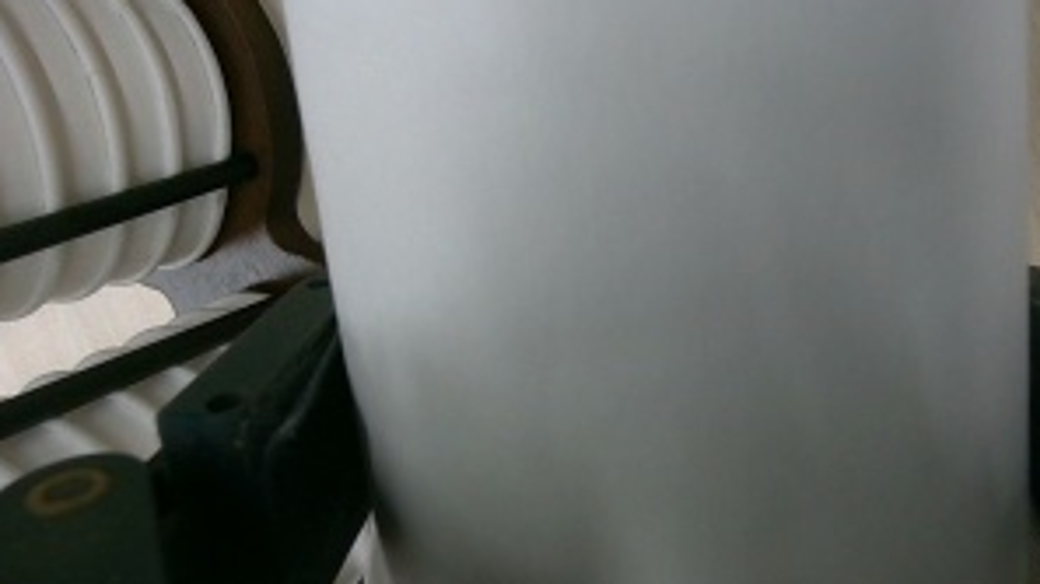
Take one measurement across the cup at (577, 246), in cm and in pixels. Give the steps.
Physical size ~ 6.0 cm
Edges: (331, 256), (1024, 230)
Apparent size = sqrt((1024 - 331)**2 + (256 - 230)**2) = 693 px
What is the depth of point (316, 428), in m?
0.069
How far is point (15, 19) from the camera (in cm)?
15.1
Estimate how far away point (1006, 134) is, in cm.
6.1
